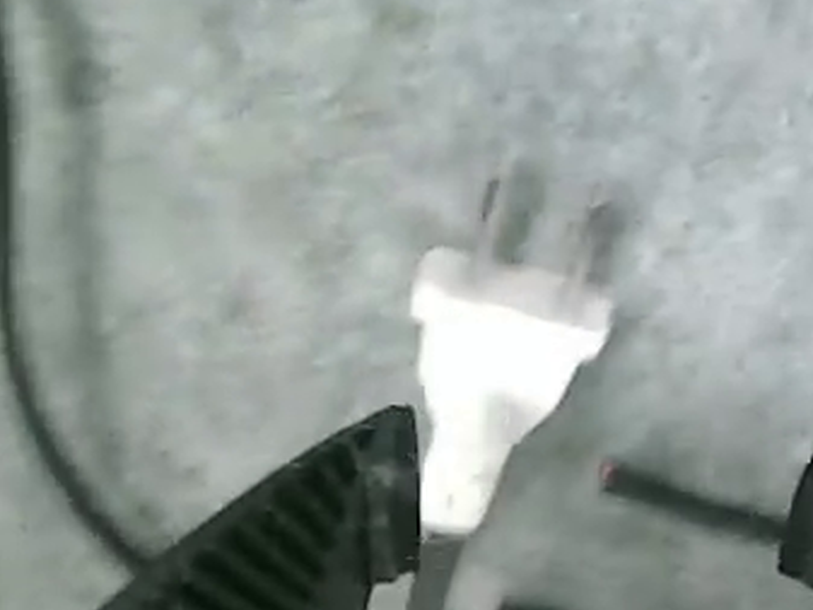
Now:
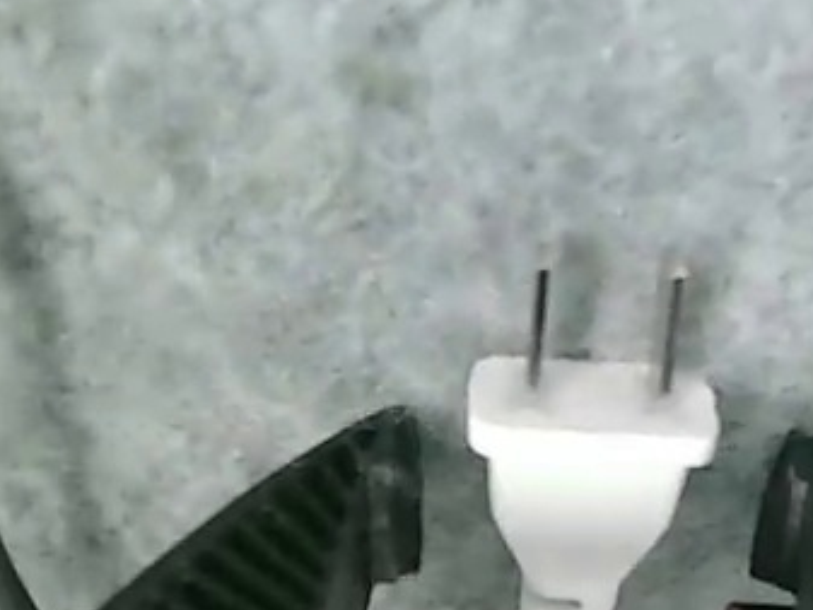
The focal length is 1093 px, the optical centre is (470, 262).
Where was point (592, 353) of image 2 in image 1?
[523, 258]
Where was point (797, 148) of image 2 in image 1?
[711, 124]
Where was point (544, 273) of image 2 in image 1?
[494, 183]
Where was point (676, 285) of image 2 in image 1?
[594, 213]
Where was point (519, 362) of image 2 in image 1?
[464, 257]
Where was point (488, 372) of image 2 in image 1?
[437, 259]
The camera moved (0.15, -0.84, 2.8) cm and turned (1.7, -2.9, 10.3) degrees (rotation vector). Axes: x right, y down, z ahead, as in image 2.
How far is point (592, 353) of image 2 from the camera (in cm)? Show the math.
In image 1: (523, 258)
Lens distortion: small
Corrected for the turn = (523, 258) rotated by (-1.7, 2.9, -10.3) degrees = (580, 276)
Disparity in y = 276 - 353 = -77 px
Pixels from centre = 276 - 262 = 14 px
Depth = (focal length × move down - pixels from centre × move ahead) / disparity = (1093 × (-0.84) - 14 × 2.8) / (-77) = (-918.12 - 39.2) / (-77) = -957.32 / (-77) = 12.4 cm
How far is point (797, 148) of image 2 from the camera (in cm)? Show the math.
In image 1: (711, 124)
Lens distortion: small
Corrected for the turn = (711, 124) rotated by (-1.7, 2.9, -10.3) degrees = (742, 109)
Disparity in x = 742 - 797 = -55 px
Pixels from centre = 742 - 470 = 272 px
Depth = (focal length × move right - pixels from centre × move ahead) / disparity = (1093 × 0.15 - 272 × 2.8) / (-55) = (163.95 - 761.6) / (-55) = -597.65 / (-55) = 10.9 cm
